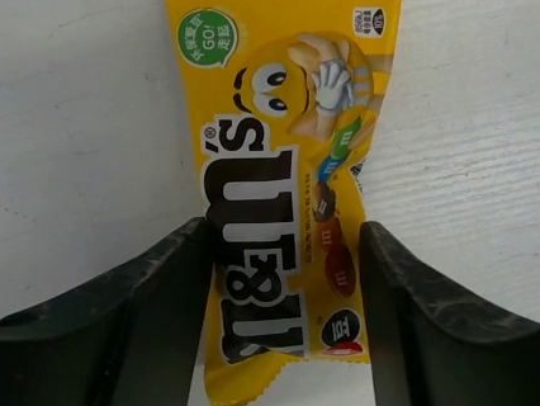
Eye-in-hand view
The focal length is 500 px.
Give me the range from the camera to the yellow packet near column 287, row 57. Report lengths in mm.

130 millimetres

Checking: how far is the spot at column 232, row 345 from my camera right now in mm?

147 millimetres

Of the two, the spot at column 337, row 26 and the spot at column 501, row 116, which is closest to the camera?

the spot at column 337, row 26

